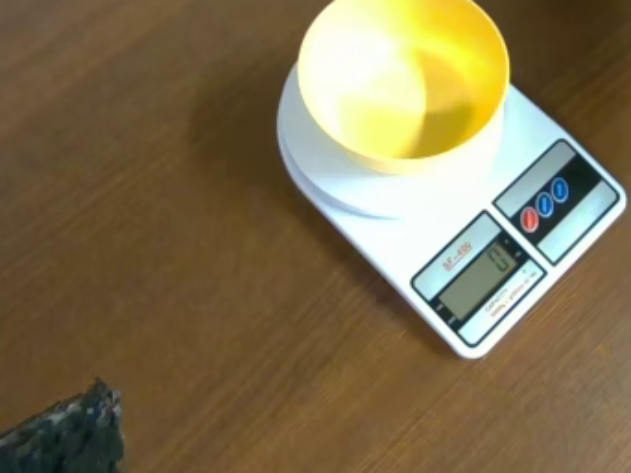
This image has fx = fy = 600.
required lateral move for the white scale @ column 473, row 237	right
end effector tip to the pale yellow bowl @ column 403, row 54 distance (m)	0.327
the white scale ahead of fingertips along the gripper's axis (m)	0.260
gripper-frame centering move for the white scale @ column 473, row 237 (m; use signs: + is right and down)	(0.041, 0.102)
